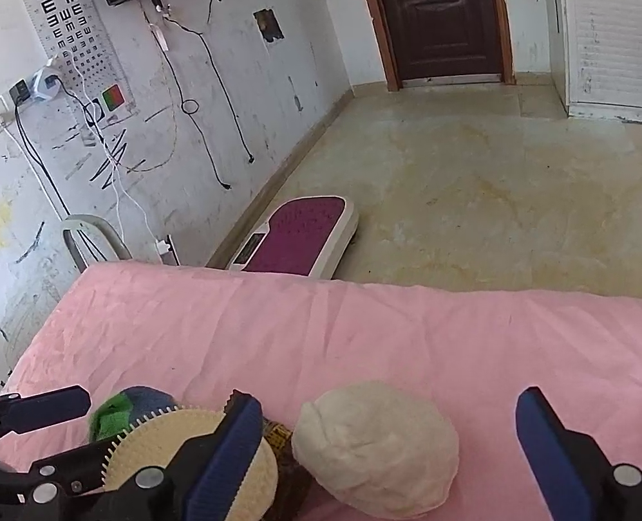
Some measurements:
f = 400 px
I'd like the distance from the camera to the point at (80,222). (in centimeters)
About 54.3 centimeters
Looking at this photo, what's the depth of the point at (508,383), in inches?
About 5.5 inches
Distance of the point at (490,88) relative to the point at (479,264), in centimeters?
About 168.3 centimeters
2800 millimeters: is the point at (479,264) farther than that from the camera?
No
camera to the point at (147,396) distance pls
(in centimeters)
About 17.2 centimeters
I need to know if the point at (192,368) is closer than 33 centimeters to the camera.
Yes
